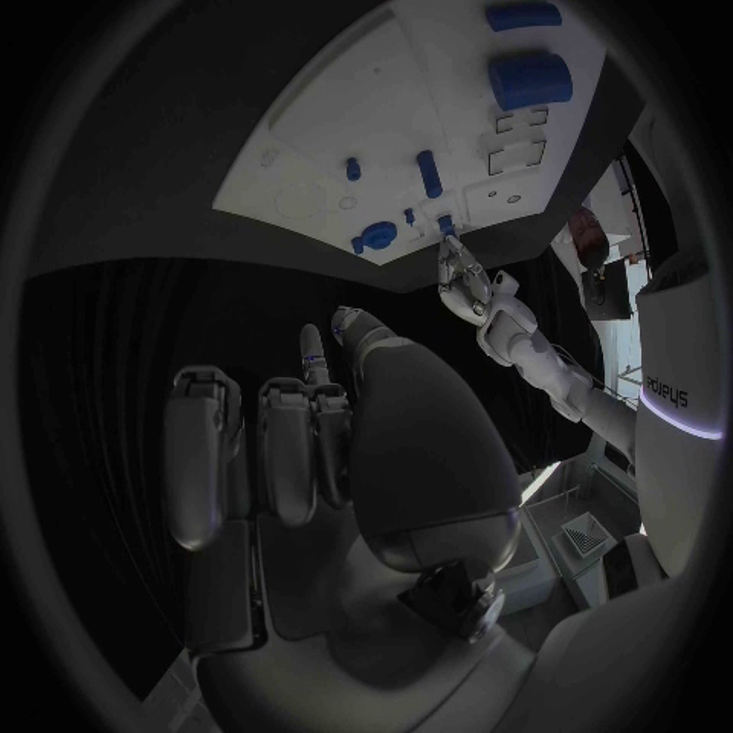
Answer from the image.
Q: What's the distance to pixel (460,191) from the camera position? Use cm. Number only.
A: 23.0
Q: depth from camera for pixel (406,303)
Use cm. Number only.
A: 109.0
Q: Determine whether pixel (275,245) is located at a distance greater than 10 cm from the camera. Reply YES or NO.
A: YES.
